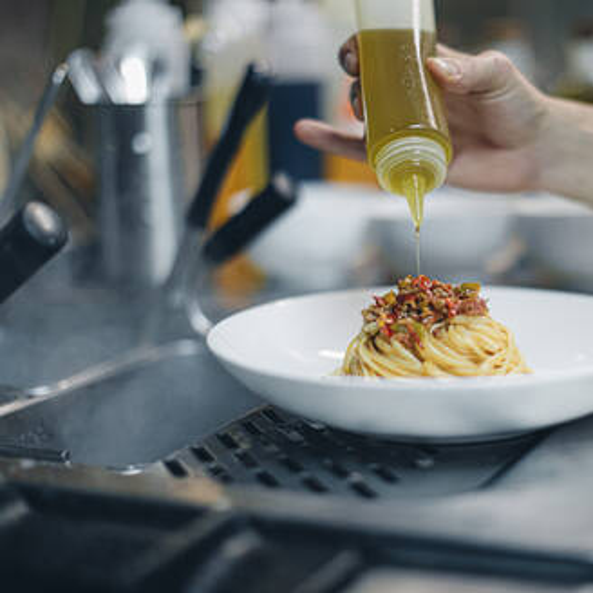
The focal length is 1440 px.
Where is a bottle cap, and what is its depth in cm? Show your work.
Position in the image: (413, 160)
Edge pixels: (375, 161), (447, 160)
Apparent size = sqrt((447 - 375)**2 + (161 - 160)**2) = 72 px
Actual size ~ 4.3 cm
Distance from the camera = focal length * actual size / apparent size = 1440 * 4.3 / 72 = 86.0 cm
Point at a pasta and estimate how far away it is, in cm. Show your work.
Position in the image: (431, 335)
Edge pixels: (358, 335), (514, 338)
Apparent size = sqrt((514 - 358)**2 + (338 - 335)**2) = 156 px
Actual size ~ 9.2 cm
Distance from the camera = focal length * actual size / apparent size = 1440 * 9.2 / 156 = 84.9 cm
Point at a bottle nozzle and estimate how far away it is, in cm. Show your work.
Position in the image: (416, 197)
Edge pixels: (414, 174), (418, 230)
Apparent size = sqrt((418 - 414)**2 + (230 - 174)**2) = 56 px
Actual size ~ 3.4 cm
Distance from the camera = focal length * actual size / apparent size = 1440 * 3.4 / 56 = 87.4 cm
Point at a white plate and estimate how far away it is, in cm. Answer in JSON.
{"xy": [451, 407], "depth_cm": 71.8}
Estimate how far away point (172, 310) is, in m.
1.14
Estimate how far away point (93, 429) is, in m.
0.92
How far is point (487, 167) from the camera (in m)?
1.14
